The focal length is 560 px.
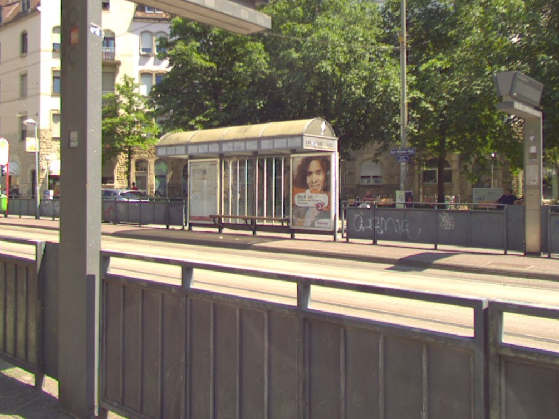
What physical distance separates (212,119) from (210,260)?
1795cm

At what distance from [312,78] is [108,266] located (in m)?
16.4

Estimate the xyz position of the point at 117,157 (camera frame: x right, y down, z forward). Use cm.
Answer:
(-1208, -373, 4040)

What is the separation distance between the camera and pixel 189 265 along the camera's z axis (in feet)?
35.0

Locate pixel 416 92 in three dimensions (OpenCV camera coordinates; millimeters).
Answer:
(5897, -4962, 24276)

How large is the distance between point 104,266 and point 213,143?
4.91 m

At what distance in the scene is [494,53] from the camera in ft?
62.0

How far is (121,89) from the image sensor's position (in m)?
40.8

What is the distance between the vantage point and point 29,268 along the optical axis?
1001cm

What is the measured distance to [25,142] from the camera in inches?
1631

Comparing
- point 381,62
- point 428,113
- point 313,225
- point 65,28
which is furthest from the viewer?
point 381,62

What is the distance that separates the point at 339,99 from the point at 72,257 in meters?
14.6

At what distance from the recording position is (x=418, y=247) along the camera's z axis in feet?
42.0

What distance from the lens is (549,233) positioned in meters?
10.8

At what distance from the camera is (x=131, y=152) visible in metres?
41.8

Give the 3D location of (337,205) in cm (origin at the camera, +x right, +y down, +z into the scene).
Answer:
(136, -12, 1352)

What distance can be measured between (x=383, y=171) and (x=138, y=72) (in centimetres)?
2121

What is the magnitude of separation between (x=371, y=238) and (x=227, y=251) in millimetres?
3313

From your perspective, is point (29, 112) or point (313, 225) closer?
point (313, 225)

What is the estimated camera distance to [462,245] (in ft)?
38.3

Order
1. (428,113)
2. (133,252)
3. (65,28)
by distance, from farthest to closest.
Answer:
(428,113) > (133,252) > (65,28)

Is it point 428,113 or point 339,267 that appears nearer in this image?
point 339,267

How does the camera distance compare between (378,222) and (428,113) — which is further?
(428,113)
